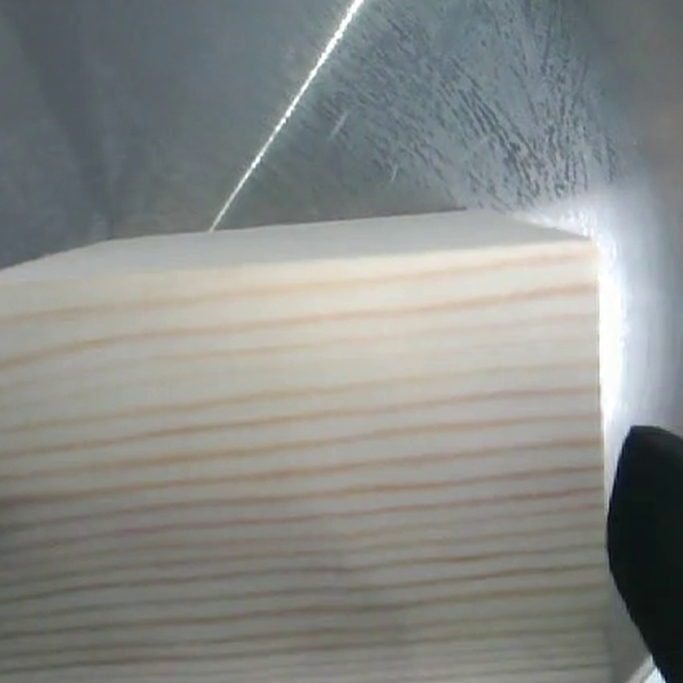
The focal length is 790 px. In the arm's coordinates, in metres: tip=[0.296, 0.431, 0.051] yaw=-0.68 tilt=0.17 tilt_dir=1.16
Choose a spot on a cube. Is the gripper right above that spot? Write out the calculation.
Cube: at (282, 495)
Where the gripper would land: (305, 522)
Error right in the picture ≈ -0.002 m
Error up in the picture ≈ 0.017 m
Picture right, in the arm's axes = (cos(yaw), sin(yaw)) = (cos(-0.68), sin(-0.68)) = (0.778, -0.629)
Picture up, in the arm's axes = (-sin(yaw), cos(yaw)) = (0.629, 0.778)
Move = error right · picture right + error up · picture up = -0.002 · (0.778, -0.629) + 0.017 · (0.629, 0.778) = (0.009, 0.014) m
New position = tip + move = (0.296, 0.431) + (0.009, 0.014) = (0.305, 0.445) m
Length of the move = √(0.009² + 0.014²) = 0.017 m
Lined up (within 0.02 m)? 0.017 < 0.02, so yes
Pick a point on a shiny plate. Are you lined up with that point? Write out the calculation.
Shiny plate: at (24, 108)
Where the gripper would land: (305, 522)
Error right in the picture ≈ -0.062 m
Error up in the picture ≈ 0.062 m
Picture right, in the arm's axes = (cos(yaw), sin(yaw)) = (cos(-0.68), sin(-0.68)) = (0.778, -0.629)
Picture up, in the arm's axes = (-sin(yaw), cos(yaw)) = (0.629, 0.778)
Move = error right · picture right + error up · picture up = -0.062 · (0.778, -0.629) + 0.062 · (0.629, 0.778) = (-0.009, 0.087) m
New position = tip + move = (0.296, 0.431) + (-0.009, 0.087) = (0.287, 0.518) m
Length of the move = √((-0.009)² + 0.087²) = 0.087 m
Lined up (within 0.02 m)? 0.087 ≥ 0.02, so no
